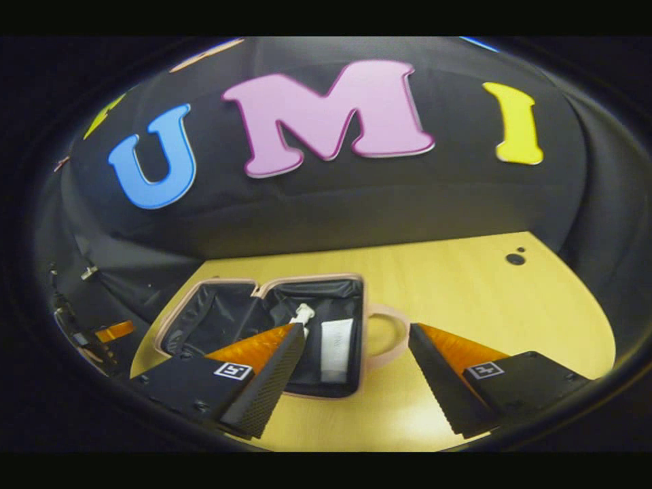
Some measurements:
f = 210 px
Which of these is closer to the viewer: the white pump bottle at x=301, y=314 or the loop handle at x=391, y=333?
loop handle
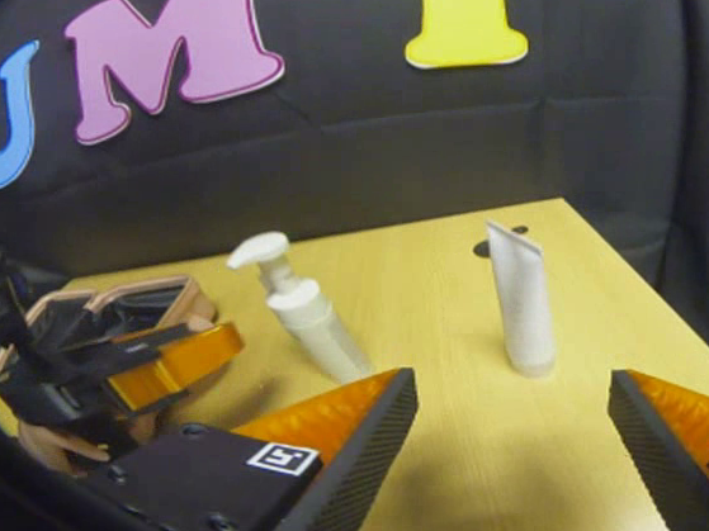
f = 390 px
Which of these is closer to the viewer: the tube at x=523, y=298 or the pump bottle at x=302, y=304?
tube
